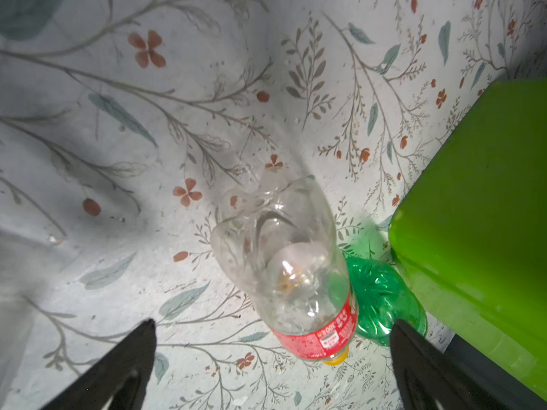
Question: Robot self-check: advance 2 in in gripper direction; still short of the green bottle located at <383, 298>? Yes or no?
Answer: Yes

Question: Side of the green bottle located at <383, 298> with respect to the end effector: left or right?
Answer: Right

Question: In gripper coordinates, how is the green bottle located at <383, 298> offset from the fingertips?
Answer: Right: 3.5 in, down: 2.3 in, forward: 2.7 in

